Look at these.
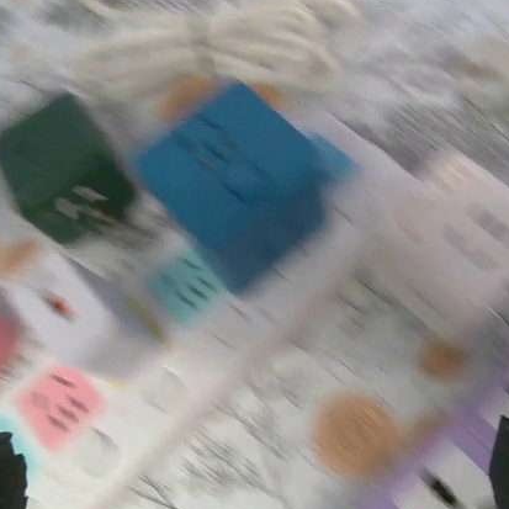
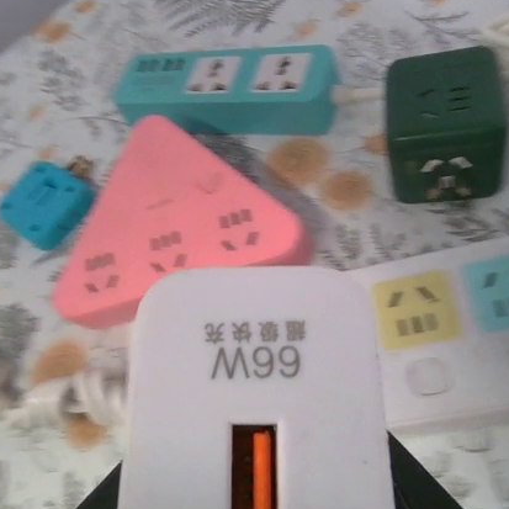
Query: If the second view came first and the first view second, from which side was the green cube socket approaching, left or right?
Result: right
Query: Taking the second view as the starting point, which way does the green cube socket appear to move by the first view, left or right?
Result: left
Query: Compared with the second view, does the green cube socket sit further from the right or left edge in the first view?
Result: right
